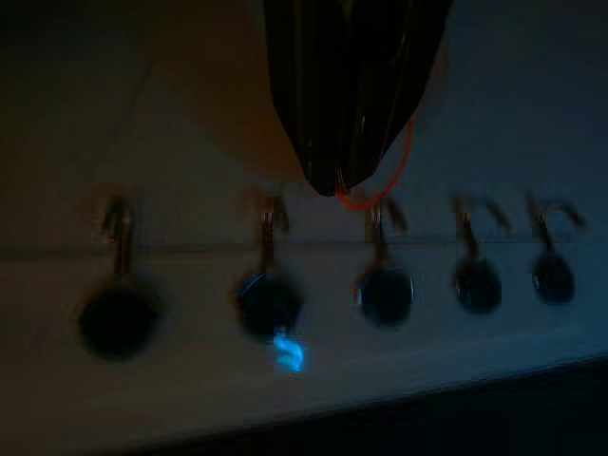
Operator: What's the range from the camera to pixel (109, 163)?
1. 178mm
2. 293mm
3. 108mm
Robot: 3
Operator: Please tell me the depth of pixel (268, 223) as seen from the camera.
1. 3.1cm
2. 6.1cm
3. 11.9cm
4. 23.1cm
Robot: 3
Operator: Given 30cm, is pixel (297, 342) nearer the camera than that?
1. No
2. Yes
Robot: 2
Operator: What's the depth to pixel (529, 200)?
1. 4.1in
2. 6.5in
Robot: 2
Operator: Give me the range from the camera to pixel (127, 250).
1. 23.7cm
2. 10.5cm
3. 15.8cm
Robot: 2
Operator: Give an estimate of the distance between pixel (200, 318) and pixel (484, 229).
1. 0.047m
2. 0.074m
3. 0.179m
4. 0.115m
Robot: 4
